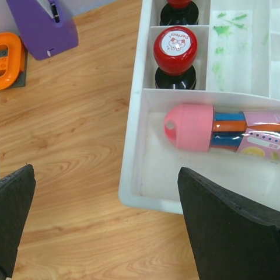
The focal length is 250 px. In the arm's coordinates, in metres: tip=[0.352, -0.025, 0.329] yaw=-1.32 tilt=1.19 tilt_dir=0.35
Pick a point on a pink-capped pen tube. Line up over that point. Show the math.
Pink-capped pen tube: pixel (253, 134)
Where the gripper would land: (122, 183)
Gap right in the image: about 0.105 m
Gap up in the image: about 0.038 m
Image right, in the arm's axes = (cos(yaw), sin(yaw)) = (cos(-1.32), sin(-1.32)) = (0.248, -0.969)
Image up, in the arm's axes = (-sin(yaw), cos(yaw)) = (0.969, 0.248)
Move = gap right * image right + gap up * image up = 0.105 * (0.248, -0.969) + 0.038 * (0.969, 0.248) = (0.063, -0.092) m
Goal = tip + move = (0.352, -0.025) + (0.063, -0.092) = (0.415, -0.117) m
Distance to move = sqrt(0.063^2 + (-0.092)^2) = 0.112 m
Lined up already (within 0.02 m)? 0.112 >= 0.02, so no
